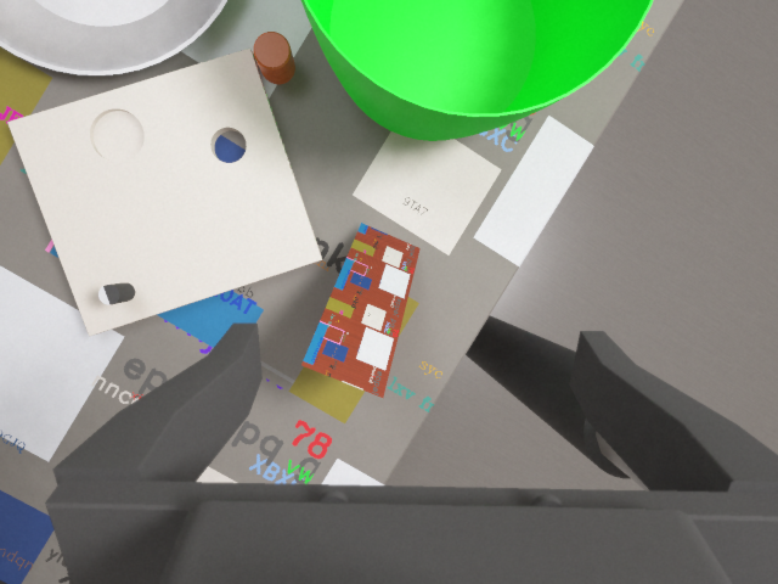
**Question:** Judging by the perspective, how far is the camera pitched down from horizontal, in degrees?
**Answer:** 84°

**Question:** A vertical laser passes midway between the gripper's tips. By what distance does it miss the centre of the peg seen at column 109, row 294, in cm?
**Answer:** 20 cm

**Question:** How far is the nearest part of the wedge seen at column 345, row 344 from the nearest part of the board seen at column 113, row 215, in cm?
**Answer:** 2 cm

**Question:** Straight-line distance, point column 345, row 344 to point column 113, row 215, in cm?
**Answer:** 23 cm

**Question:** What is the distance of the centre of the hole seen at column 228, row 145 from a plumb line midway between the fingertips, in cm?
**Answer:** 16 cm

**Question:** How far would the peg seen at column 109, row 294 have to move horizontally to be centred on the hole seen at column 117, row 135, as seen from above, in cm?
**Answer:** 13 cm

